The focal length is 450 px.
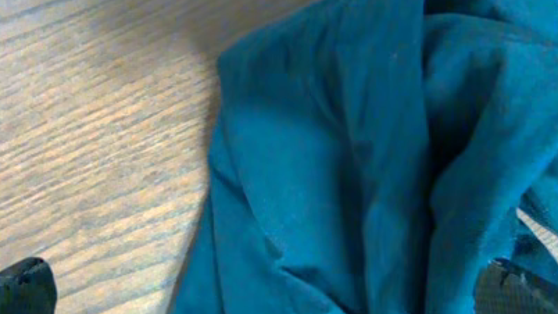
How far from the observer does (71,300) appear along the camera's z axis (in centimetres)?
27.3

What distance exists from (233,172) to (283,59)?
2.86 inches

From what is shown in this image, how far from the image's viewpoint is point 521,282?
0.279ft

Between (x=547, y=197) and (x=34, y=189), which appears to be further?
(x=34, y=189)

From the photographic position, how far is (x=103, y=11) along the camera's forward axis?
27.6 cm

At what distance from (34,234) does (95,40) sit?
12.4 centimetres

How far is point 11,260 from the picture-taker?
272mm

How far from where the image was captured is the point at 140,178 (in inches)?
10.86

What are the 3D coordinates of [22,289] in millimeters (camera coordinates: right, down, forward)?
(-48, 25, 85)

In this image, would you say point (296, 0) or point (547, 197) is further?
point (296, 0)

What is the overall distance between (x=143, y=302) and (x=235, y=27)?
0.177 metres

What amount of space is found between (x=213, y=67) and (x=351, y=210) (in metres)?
0.121

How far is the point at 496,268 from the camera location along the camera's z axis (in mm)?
94

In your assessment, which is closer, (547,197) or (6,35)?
(547,197)

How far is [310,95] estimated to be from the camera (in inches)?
10.10

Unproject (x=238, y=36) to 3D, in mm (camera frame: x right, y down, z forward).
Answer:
(-26, -76, 279)

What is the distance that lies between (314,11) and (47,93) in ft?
0.563

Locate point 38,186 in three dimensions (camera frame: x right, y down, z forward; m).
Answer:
(-0.148, 0.018, 0.273)

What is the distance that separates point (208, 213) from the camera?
275mm

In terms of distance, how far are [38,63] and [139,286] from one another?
152 mm

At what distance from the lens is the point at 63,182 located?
0.899ft
